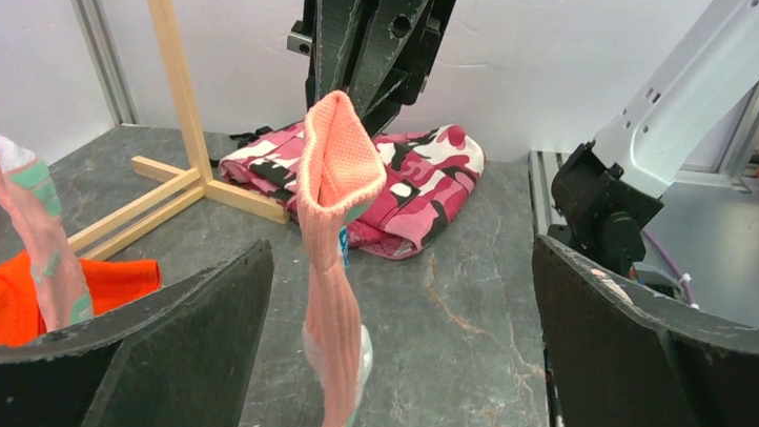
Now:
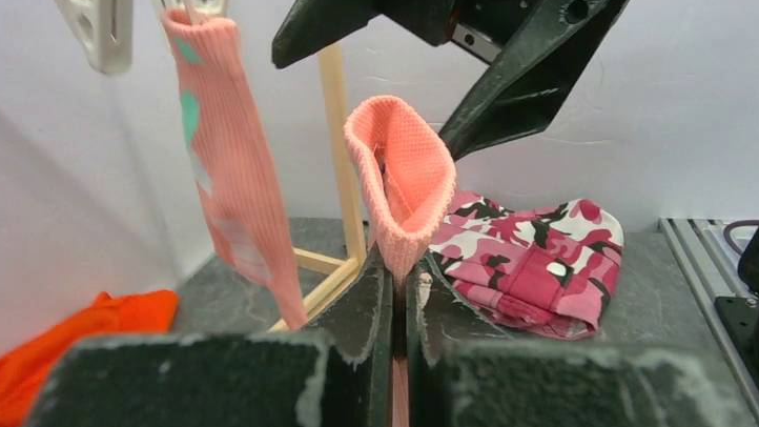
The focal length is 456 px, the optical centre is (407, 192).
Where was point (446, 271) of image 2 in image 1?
[286, 186]
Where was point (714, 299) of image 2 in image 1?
[549, 226]
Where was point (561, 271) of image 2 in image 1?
[405, 192]
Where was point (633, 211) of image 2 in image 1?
[505, 142]
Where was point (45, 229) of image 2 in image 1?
out of view
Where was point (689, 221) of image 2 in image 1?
[556, 155]
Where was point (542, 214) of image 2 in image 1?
[412, 137]
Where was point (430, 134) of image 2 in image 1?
moved
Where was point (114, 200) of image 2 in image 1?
out of view
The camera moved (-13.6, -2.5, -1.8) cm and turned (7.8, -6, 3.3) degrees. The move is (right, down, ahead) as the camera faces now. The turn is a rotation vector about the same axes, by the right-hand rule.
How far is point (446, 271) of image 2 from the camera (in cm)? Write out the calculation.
In image 1: (286, 186)
Lens distortion: small
With the camera's turn undone = (286, 186) rotated by (-7.8, 6, -3.3) degrees = (337, 253)
Shift in x = 337 − 446 = -109 px
Pixels from centre = 337 − 407 = -70 px
Depth = (focal length × move right − pixels from centre × move ahead) ÷ shift = (456 × (-13.6) − (-70) × (-1.8)) ÷ (-109) = (-6201.6 − 126) ÷ (-109) = -6327.6 ÷ (-109) = 58.1 cm
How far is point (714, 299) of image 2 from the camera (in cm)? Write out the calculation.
In image 1: (549, 226)
Lens distortion: small
With the camera's turn undone = (549, 226) rotated by (-7.8, 6, -3.3) degrees = (610, 282)
Shift in x = 610 − 714 = -104 px
Pixels from centre = 610 − 407 = 203 px
Depth = (focal length × move right − pixels from centre × move ahead) ÷ shift = (456 × (-13.6) − 203 × (-1.8)) ÷ (-104) = (-6201.6 − (-365.4)) ÷ (-104) = -5836.2 ÷ (-104) = 56.1 cm
